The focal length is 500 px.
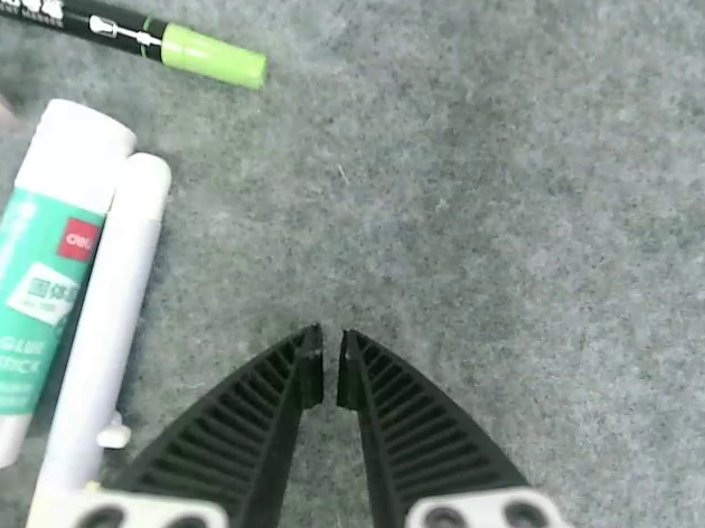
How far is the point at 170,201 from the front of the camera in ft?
0.532

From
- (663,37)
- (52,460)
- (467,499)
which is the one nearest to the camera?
(467,499)

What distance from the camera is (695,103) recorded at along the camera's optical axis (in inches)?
7.35

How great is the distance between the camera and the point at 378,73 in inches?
6.89

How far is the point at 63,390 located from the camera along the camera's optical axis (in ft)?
0.469

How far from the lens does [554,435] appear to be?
17.1 centimetres

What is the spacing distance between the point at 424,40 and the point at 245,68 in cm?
6.4

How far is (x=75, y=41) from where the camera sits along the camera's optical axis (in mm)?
162

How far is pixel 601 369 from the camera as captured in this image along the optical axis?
0.175 m

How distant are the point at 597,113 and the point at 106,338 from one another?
0.180 meters

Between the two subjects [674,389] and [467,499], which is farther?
[674,389]

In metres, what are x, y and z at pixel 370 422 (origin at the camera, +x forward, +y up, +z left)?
(0.101, -0.032, -0.004)

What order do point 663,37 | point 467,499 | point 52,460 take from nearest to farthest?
point 467,499 < point 52,460 < point 663,37

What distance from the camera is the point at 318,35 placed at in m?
0.173

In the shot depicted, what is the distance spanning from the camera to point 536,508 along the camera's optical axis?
0.246 feet

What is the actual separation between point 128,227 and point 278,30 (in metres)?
0.082

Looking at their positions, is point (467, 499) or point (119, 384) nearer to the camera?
point (467, 499)

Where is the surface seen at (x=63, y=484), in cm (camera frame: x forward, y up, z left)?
(14.0, -6.0, 7.9)

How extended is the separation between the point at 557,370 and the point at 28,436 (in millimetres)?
168

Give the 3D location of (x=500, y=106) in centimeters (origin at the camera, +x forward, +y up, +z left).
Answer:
(17.9, 5.6, -5.3)

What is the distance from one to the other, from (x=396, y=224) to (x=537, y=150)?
58mm

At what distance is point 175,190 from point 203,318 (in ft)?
0.137
